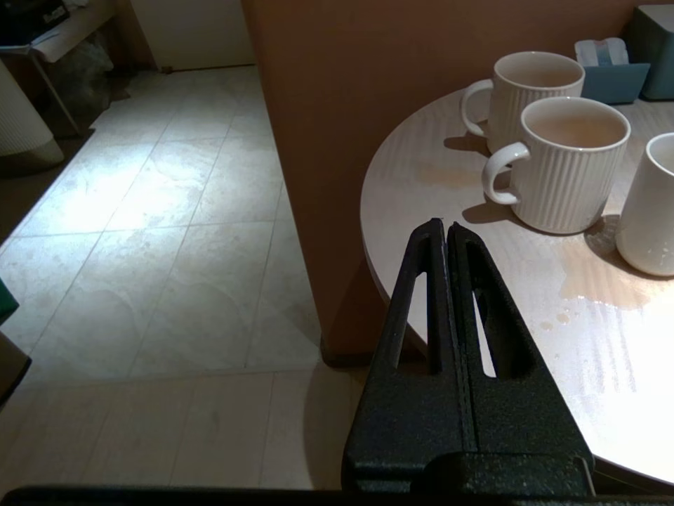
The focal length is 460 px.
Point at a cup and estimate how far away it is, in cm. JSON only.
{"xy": [567, 152], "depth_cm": 37.4}
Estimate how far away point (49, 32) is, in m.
1.816
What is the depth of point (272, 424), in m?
1.119
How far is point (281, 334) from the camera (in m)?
1.305
